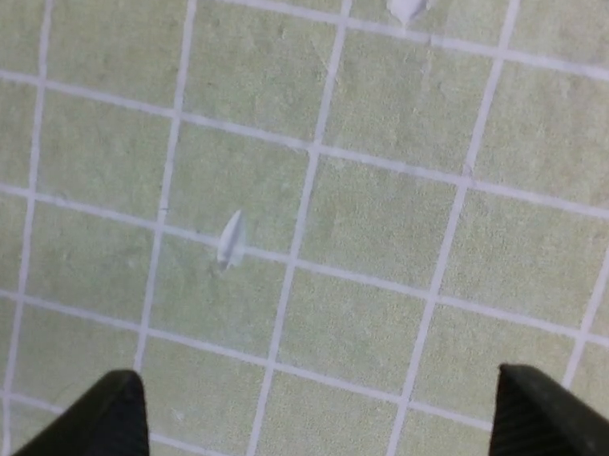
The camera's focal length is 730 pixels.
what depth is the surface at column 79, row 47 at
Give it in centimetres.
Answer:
25
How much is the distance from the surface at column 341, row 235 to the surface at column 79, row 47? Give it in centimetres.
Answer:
11
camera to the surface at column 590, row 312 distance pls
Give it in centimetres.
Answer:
24
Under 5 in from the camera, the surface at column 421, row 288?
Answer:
no
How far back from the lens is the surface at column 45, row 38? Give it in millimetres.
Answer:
246
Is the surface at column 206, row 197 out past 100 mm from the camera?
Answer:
yes
